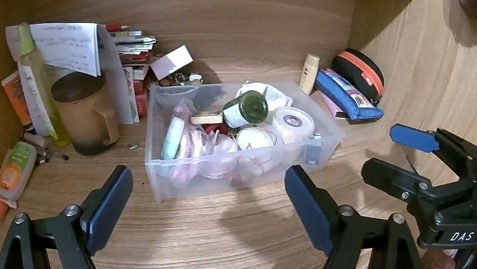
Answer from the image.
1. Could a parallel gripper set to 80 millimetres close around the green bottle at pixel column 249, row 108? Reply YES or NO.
YES
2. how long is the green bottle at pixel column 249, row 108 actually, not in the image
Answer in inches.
2.3 inches
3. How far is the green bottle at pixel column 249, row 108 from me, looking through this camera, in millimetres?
238 millimetres
